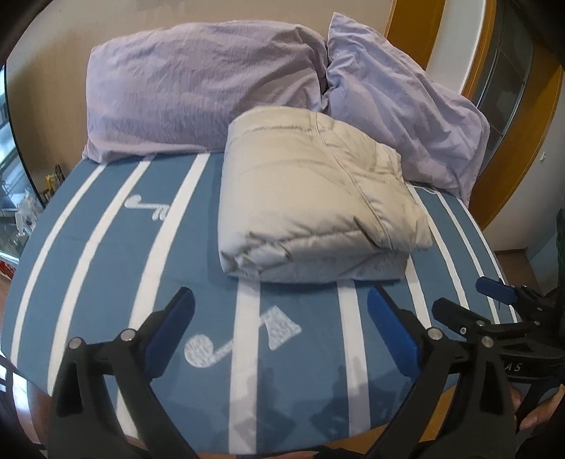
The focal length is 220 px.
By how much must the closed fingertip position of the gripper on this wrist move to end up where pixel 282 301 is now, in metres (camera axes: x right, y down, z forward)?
(0.001, 0.054, 0.133)

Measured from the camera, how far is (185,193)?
357 millimetres

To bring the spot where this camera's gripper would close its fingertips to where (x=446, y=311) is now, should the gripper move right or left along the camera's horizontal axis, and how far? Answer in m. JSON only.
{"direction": "right", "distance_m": 0.134}

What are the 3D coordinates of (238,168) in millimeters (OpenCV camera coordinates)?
(-57, -82, 277)

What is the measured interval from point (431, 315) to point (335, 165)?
0.926 feet

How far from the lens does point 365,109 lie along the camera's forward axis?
16.00 inches

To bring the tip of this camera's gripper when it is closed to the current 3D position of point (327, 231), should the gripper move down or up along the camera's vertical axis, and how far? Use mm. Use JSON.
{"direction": "up", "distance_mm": 34}

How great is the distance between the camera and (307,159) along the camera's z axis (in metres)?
0.264

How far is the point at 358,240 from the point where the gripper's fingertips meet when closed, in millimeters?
133

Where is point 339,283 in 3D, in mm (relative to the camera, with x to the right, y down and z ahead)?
(82, 74, 293)

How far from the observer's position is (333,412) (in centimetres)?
17.8

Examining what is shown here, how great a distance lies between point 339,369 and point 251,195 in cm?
23.2

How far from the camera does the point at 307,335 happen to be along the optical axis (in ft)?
0.786

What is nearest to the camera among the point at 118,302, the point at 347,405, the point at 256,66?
the point at 347,405

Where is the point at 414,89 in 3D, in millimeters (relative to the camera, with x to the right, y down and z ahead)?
(313, -335, 362)

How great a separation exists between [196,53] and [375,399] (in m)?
0.642

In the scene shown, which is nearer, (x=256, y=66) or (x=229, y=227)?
(x=229, y=227)

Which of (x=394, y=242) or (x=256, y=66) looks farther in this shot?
(x=256, y=66)

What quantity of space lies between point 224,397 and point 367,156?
37.1cm

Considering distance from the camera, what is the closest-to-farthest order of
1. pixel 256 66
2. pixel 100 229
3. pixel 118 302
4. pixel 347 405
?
pixel 347 405
pixel 118 302
pixel 100 229
pixel 256 66

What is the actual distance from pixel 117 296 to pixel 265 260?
0.678 feet

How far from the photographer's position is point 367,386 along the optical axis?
201mm

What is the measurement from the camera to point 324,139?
296 mm

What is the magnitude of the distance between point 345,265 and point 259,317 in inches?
4.92

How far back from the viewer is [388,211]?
0.744 feet

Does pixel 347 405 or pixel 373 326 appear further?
pixel 373 326

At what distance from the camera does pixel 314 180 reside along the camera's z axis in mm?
246
